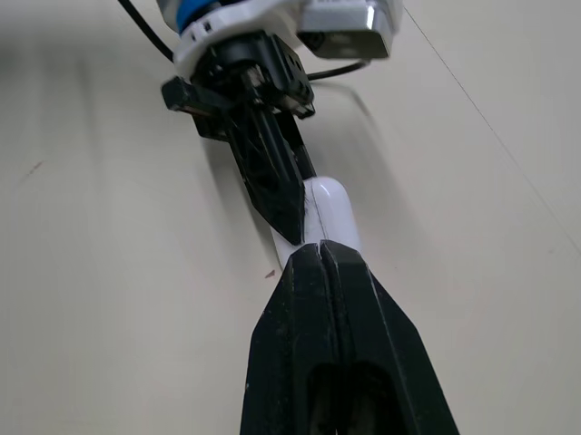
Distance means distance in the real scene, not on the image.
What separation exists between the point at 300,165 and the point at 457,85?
21.8cm

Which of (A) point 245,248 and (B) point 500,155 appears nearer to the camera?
(A) point 245,248

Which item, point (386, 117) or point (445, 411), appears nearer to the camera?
point (445, 411)

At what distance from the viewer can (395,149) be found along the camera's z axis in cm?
26.9

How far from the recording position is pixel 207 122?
0.619 ft

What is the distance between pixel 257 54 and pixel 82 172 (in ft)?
0.410

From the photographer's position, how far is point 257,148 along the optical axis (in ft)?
0.579

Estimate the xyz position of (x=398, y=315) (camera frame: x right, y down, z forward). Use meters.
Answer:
(0.020, 0.018, 0.068)

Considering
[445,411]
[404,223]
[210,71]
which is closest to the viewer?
[445,411]

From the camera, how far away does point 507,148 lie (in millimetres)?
298

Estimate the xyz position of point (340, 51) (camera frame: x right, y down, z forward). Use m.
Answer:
(0.024, -0.083, 0.175)

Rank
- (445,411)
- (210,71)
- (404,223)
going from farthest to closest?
(404,223), (210,71), (445,411)

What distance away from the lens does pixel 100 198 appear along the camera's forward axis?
201mm

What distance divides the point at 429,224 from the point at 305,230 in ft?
0.349

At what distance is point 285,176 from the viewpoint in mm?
173

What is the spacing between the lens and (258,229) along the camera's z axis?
8.19 inches

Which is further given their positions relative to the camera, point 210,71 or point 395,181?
point 395,181

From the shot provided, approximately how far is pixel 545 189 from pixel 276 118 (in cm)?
23.7

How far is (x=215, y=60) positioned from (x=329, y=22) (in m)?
0.055

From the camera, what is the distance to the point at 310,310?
2.60 inches

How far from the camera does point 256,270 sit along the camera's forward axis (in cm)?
19.6

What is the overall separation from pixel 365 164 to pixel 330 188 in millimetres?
84

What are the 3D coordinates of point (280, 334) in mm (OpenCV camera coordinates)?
(-2, 21, 64)
